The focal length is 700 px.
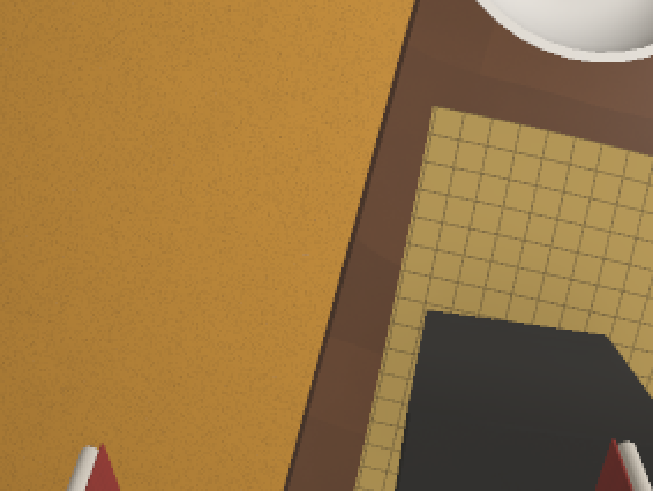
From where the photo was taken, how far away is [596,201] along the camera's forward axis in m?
0.216

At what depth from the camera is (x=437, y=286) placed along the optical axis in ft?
0.752

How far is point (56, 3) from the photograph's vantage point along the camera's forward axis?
952 millimetres

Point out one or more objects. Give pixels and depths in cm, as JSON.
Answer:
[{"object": "box", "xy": [513, 482], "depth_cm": 14.0}]

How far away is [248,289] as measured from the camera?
0.960m

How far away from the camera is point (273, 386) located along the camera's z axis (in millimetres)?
975

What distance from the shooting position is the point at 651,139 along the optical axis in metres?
0.209
